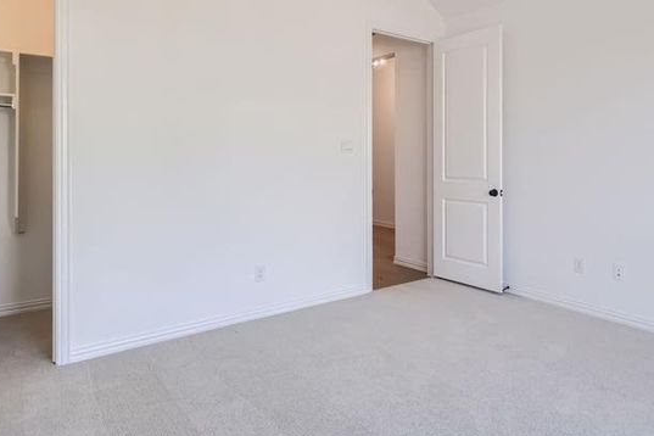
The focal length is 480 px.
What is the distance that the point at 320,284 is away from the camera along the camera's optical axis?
3.96 metres

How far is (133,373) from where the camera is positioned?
9.35 ft

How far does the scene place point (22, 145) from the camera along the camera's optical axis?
4046 mm

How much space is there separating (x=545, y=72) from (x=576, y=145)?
664mm

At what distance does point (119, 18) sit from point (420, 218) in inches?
129

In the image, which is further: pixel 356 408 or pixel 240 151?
pixel 240 151

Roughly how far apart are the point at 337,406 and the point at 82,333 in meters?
1.60

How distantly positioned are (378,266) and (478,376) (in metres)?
2.74

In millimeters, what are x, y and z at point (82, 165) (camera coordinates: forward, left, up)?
(2956, 1368, 323)

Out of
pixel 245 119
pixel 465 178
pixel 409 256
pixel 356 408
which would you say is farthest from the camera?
pixel 409 256

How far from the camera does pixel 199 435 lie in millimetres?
2220

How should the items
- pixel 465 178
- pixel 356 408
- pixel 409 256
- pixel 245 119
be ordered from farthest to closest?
pixel 409 256
pixel 465 178
pixel 245 119
pixel 356 408

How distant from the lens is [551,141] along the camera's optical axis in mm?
3612

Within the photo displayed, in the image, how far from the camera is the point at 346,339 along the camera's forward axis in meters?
3.19

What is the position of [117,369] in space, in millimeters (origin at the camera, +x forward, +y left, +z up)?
(2907, 1097, -793)

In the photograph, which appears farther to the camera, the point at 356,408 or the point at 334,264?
the point at 334,264

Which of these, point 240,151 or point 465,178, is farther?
point 465,178

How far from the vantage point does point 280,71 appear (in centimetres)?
355

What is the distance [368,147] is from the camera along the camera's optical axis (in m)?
4.05

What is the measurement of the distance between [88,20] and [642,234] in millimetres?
3754

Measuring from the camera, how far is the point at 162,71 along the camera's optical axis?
123 inches

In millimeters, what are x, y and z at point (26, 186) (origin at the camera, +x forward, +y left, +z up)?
(4089, 2281, 273)

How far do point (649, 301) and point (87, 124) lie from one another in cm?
372
